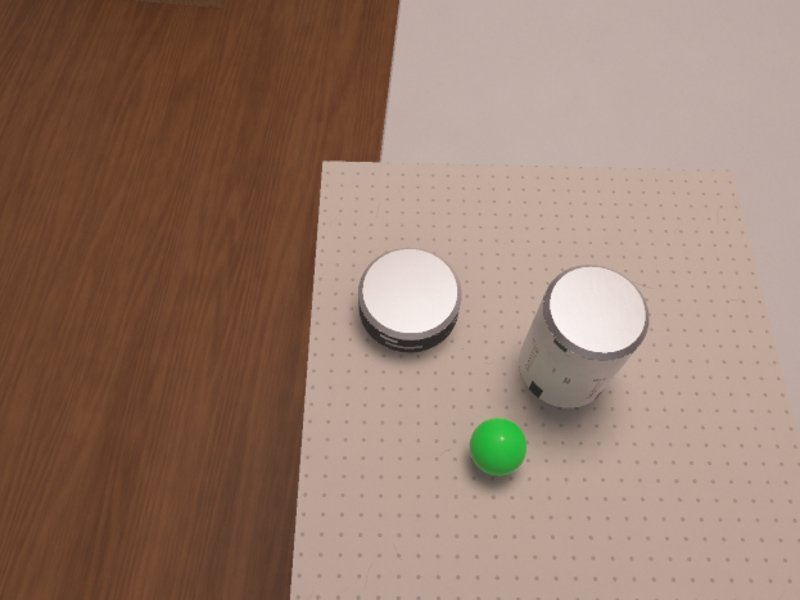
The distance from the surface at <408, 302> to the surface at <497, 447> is 136 mm.
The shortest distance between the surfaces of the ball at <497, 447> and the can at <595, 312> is 37 mm.
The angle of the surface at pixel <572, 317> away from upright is 90 deg.
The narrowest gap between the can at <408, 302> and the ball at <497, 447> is 78 mm.
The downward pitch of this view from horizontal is 63 deg.
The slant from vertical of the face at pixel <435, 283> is 90 deg.
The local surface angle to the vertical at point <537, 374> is 0 deg.
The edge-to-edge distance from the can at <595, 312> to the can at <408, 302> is 58 mm.
